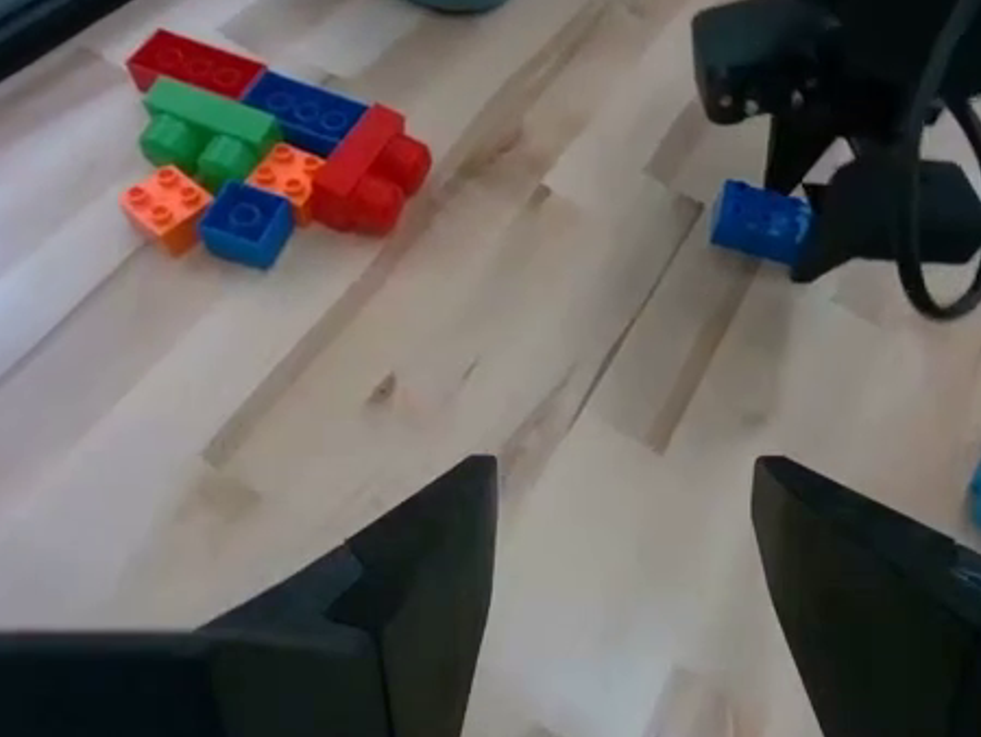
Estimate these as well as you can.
**Question:** To pick up the orange block at (x=168, y=201), how wide is it across?
[A] 33 millimetres
[B] 17 millimetres
**Answer:** A

**Question:** Judging by the image, how wide do you think the small blue block at (x=245, y=223) is?
[A] 20 millimetres
[B] 38 millimetres
**Answer:** B

**Question:** What's your best estimate of how long the blue brick at (x=319, y=114) is?
[A] 9 millimetres
[B] 31 millimetres
[C] 59 millimetres
[D] 17 millimetres
**Answer:** C

